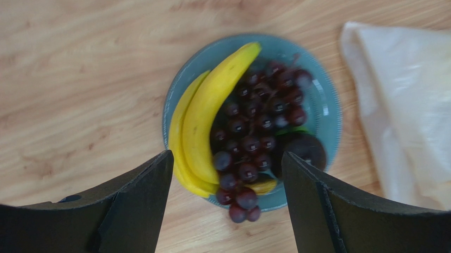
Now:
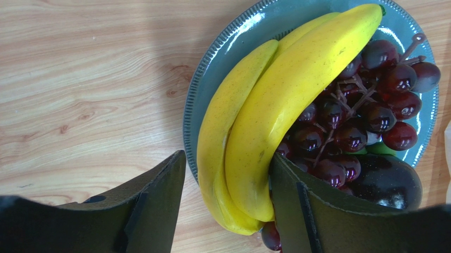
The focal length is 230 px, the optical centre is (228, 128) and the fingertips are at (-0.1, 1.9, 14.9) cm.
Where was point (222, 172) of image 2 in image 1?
[180, 148]
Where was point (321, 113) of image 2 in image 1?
[244, 109]
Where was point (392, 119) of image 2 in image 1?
[283, 104]
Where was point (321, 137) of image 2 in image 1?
[244, 123]
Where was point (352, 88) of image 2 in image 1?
[263, 91]
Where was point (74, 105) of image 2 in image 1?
[97, 130]
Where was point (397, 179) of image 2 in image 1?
[304, 145]
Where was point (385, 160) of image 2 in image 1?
[297, 135]
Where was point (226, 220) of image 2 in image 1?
[185, 182]
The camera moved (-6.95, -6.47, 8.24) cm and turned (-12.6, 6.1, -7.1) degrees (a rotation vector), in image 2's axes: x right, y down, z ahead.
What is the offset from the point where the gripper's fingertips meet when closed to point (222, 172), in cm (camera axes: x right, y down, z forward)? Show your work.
In image 1: (180, 148)
Lens distortion: small
Corrected for the turn = (180, 148) rotated by (12.6, -6.1, 7.1) degrees = (154, 89)
Shift in y = 89 − 172 = -83 px
Pixels from centre = 89 − 128 = -39 px
Depth = (focal length × move down − pixels from centre × move ahead) / shift = (230 × (-6.47) − (-39) × 8.24) / (-83) = (-1488.1 − (-321.36)) / (-83) = -1166.74 / (-83) = 14.1 cm
Right of the camera = (x − centre x) × depth / focal length = (222 − 228) × 14.1 / 230 = -0.4 cm
Down from the camera = (y − centre y) × depth / focal length = (172 − 128) × 14.1 / 230 = 2.7 cm
Offset = (right, down, depth) − fingertips = (-0.4, 2.7, 14.1) − (-0.1, 1.9, 14.9) = (-0.3, 0.8, -0.8) cm
Between the fingers? yes
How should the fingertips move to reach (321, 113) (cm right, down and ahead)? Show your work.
In image 1: (244, 109)
Lens distortion: small
Corrected for the turn = (244, 109) rotated by (12.6, -6.1, 7.1) degrees = (225, 57)
Shift in x = 225 − 321 = -96 px
Pixels from centre = 225 − 228 = -3 px
Depth = (focal length × move right − pixels from centre × move ahead) / shift = (230 × (-6.95) − (-3) × 8.24) / (-96) = (-1598.5 − (-24.72)) / (-96) = -1573.78 / (-96) = 16.4 cm
Right of the camera = (x − centre x) × depth / focal length = (321 − 228) × 16.4 / 230 = 6.6 cm
Down from the camera = (y − centre y) × depth / focal length = (113 − 128) × 16.4 / 230 = -1.1 cm
Offset = (right, down, depth) − fingertips = (6.6, -1.1, 16.4) − (-0.1, 1.9, 14.9) = (6.7, -3.0, 1.5) cm
Between the fingers? no
